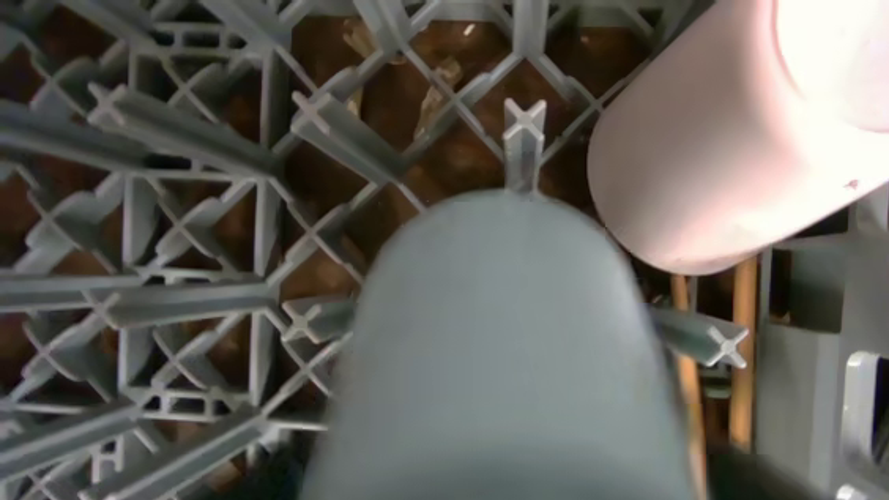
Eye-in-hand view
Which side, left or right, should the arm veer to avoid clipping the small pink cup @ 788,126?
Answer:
left
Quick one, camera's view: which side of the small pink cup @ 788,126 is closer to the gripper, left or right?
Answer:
left
